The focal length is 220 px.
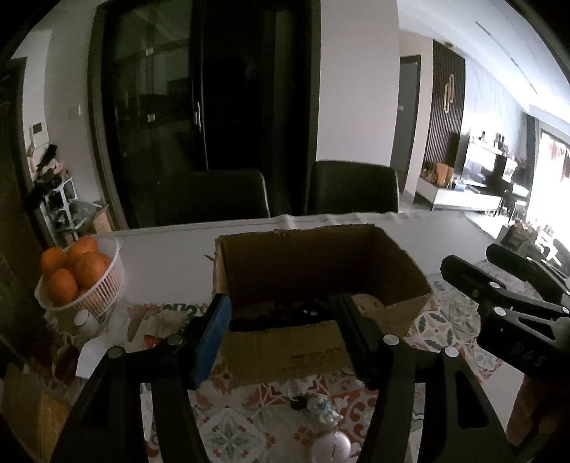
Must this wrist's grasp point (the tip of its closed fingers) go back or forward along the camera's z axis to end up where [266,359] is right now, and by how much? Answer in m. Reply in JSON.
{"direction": "forward", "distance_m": 0.068}

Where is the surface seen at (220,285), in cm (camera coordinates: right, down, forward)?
(-6.8, 4.8, 23.0)

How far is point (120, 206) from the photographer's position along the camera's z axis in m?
1.369

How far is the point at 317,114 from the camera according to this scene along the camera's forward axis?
117.0 cm

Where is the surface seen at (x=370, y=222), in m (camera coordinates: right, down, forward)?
(0.262, -0.060, 0.616)

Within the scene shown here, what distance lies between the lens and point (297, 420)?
0.211m

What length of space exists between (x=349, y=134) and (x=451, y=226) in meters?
0.948

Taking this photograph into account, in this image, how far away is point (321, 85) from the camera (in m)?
1.066

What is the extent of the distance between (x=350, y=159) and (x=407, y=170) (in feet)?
6.103

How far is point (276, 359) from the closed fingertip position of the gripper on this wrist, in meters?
0.111

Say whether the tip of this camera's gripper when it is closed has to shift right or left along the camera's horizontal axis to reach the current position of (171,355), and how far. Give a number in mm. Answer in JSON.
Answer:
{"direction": "left", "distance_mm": 41}

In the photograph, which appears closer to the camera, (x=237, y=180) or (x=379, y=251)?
(x=379, y=251)

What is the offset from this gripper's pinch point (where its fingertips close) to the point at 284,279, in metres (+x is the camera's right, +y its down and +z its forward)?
(0.002, 0.022, 0.202)

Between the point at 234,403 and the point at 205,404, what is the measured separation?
4.1 cm

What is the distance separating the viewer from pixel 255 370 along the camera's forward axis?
0.703ft

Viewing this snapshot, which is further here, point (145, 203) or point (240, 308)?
point (145, 203)

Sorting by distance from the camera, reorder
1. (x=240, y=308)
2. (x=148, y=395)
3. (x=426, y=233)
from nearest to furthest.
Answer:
(x=148, y=395), (x=240, y=308), (x=426, y=233)

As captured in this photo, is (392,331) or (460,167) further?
(460,167)

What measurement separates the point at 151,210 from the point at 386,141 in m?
1.857

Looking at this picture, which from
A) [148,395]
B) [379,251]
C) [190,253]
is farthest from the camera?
[190,253]

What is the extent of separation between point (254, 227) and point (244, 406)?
0.437m

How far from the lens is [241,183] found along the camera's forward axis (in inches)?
25.16

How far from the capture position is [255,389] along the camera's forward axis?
0.247 m

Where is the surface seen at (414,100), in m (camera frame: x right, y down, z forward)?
(1.786, -1.919, 2.114)

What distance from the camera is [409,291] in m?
0.240

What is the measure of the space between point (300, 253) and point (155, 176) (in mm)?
1495

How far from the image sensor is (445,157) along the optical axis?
220.2 centimetres
